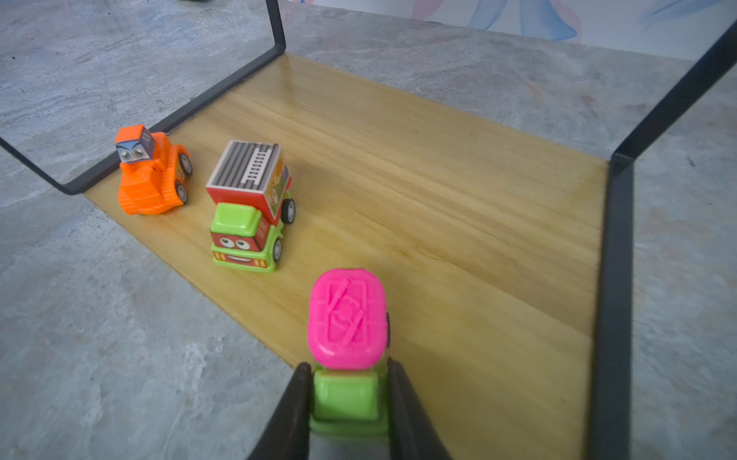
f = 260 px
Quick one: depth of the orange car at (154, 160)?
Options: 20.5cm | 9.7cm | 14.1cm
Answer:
14.1cm
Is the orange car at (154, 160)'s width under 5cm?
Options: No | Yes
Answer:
Yes
